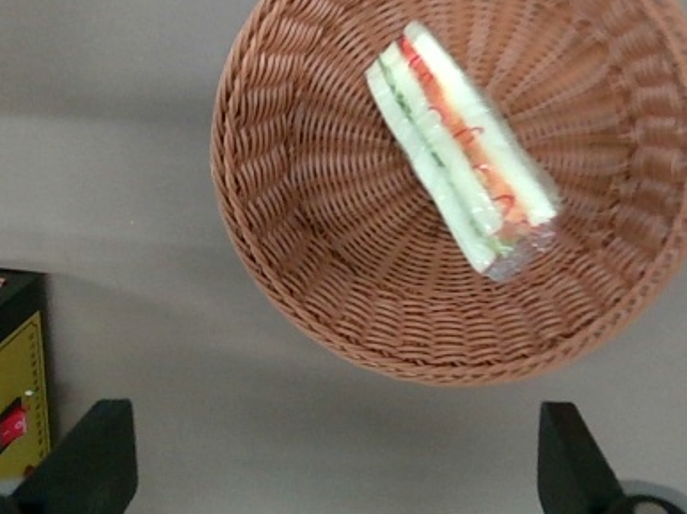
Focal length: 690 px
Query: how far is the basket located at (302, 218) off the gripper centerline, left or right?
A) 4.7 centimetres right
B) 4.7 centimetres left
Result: B
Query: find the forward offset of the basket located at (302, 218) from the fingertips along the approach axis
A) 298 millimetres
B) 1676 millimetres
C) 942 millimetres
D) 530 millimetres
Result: A
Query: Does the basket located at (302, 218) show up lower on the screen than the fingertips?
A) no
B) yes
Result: A
